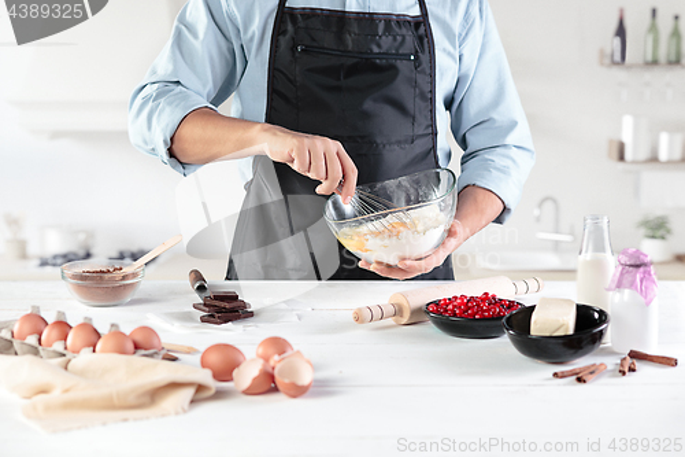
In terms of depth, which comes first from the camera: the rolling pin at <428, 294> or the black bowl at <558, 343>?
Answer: black bowl
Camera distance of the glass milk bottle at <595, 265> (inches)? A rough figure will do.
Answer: 61
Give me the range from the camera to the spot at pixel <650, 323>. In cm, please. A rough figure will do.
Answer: 145
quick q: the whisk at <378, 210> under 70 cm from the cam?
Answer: No
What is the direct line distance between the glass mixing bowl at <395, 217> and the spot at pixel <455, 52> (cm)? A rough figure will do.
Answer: 54
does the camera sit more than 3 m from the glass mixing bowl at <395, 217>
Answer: No
